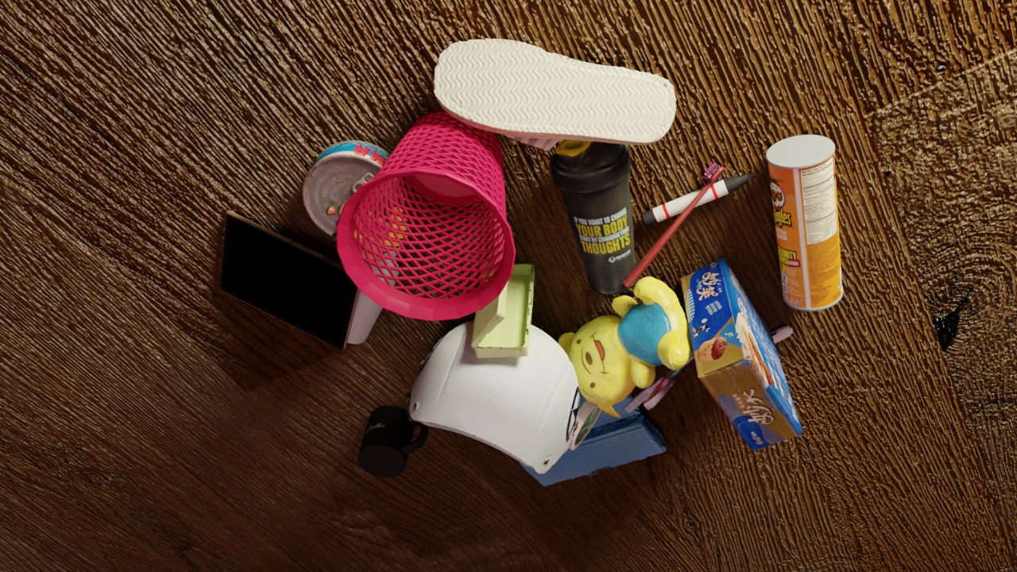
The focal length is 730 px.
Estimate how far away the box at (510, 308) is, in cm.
94.3
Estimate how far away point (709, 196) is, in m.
0.92
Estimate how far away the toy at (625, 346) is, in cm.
100.5
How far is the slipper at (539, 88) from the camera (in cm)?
81.8
